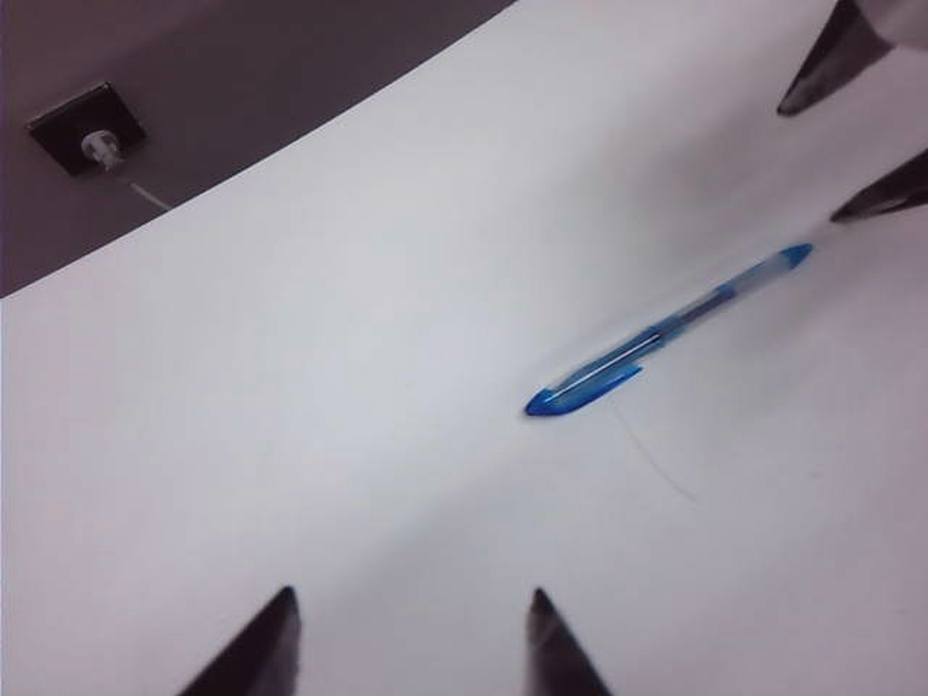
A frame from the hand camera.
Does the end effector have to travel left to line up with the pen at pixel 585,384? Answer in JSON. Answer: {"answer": false}
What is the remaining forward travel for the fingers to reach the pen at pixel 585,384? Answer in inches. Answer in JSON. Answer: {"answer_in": 6.8}
